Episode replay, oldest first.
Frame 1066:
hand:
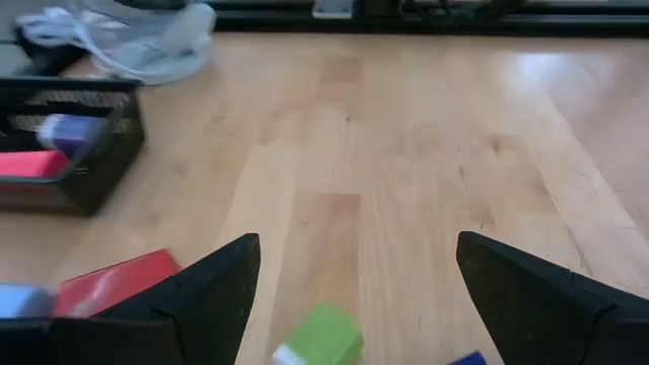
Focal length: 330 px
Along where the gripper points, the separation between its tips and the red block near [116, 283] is 0.045 metres.
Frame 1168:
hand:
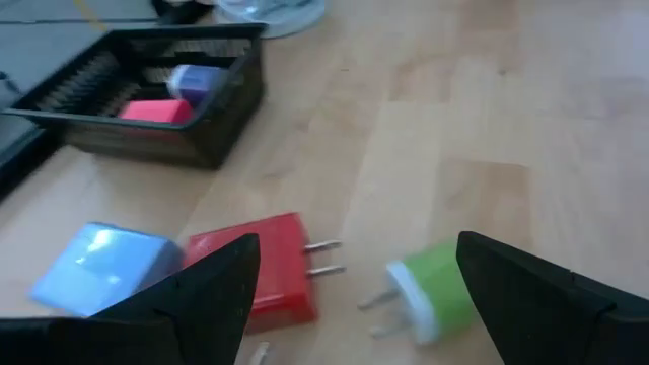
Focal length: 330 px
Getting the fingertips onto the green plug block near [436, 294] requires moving 0.033 metres to the right, 0.028 metres down and 0.010 metres forward.
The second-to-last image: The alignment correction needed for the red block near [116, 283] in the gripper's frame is 0.120 metres to the left and 0.051 metres down.
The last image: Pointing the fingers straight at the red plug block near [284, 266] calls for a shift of 0.028 metres to the left and 0.025 metres down.
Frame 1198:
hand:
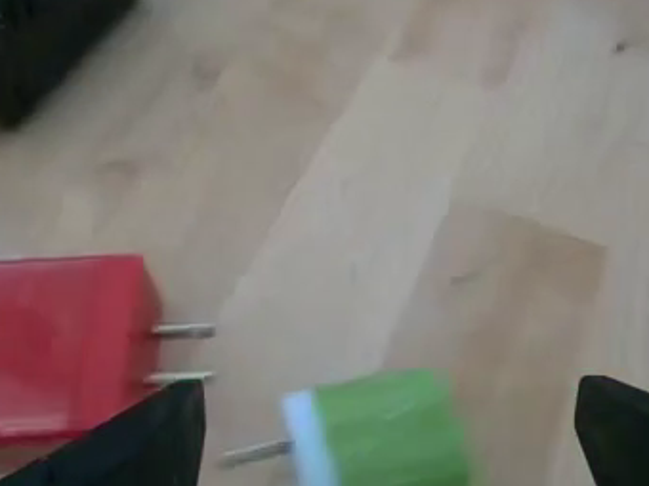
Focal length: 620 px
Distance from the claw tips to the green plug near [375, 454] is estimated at 0.027 metres.
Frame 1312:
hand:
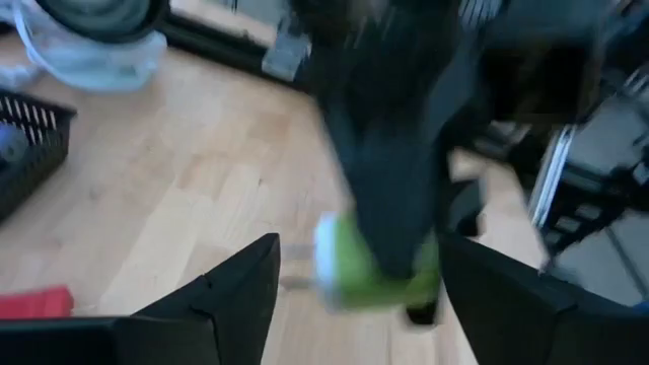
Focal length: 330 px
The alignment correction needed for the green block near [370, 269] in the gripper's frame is 0.004 metres to the right and 0.004 metres down.
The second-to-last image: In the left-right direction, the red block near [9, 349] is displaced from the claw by 0.082 metres to the left.
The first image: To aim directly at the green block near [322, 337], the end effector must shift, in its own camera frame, down.
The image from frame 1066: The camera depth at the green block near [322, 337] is 0.148 metres.
